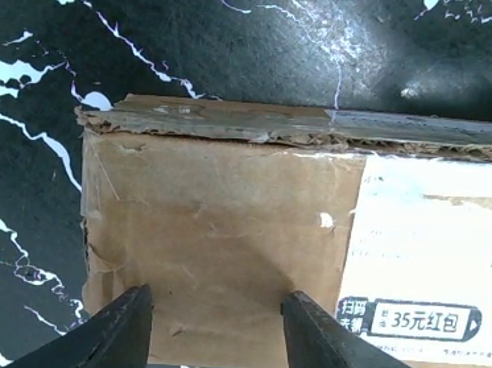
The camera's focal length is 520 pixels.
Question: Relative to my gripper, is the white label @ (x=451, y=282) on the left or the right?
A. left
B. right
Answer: B.

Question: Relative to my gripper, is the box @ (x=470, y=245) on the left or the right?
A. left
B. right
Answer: B.

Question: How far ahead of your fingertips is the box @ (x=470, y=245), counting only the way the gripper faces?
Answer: 9 millimeters

